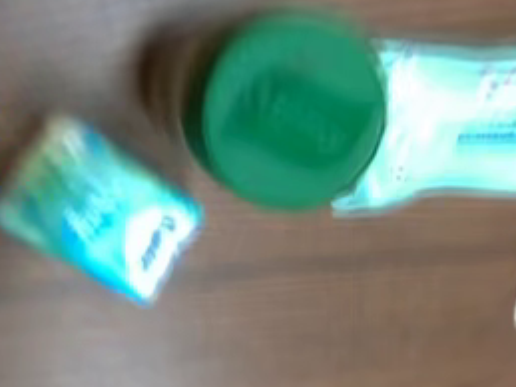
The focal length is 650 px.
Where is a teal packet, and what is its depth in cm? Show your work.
Pixel: (100, 206)
Edge pixels: (18, 158), (177, 260)
Size in pixels = sqrt((177 - 18)**2 + (260 - 158)**2) = 189 px
Actual size ~ 7.7 cm
Distance = focal length * actual size / size in pixels = 650 * 7.7 / 189 = 26.5 cm
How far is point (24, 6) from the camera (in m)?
0.256
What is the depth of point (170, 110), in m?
0.283
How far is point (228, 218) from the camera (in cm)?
30.5
